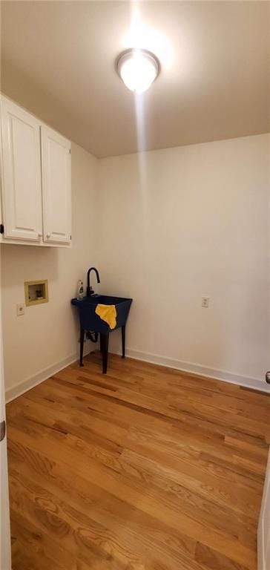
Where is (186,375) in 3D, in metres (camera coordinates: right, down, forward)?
(0.57, 1.00, 2.46)

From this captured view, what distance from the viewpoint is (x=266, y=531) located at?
84 centimetres

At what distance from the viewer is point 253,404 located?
1.99m

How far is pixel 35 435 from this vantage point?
157cm

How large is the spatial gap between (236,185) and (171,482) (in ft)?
7.85

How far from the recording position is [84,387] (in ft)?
7.09

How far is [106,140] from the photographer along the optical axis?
2.27 meters

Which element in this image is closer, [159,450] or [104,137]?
[159,450]

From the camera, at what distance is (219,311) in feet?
7.62

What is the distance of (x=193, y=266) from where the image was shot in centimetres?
238

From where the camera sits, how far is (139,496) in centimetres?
120

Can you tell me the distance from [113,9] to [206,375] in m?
2.84

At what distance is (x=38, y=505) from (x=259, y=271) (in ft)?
7.63

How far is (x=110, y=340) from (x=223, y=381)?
56.4 inches

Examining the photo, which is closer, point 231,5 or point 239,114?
point 231,5

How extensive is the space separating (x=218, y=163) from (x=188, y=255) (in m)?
0.94

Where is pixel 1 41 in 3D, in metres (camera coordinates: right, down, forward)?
(-0.74, -1.35, 1.23)

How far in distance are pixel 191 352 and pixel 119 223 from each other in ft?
5.70

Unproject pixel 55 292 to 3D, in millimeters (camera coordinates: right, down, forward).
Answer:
(-834, 81, 2314)

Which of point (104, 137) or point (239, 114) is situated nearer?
point (239, 114)

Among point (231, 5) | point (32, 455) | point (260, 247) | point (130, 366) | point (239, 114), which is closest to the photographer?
point (231, 5)

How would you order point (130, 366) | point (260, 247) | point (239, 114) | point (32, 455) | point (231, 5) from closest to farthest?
1. point (231, 5)
2. point (32, 455)
3. point (239, 114)
4. point (260, 247)
5. point (130, 366)

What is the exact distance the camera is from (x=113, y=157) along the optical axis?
2.65 metres
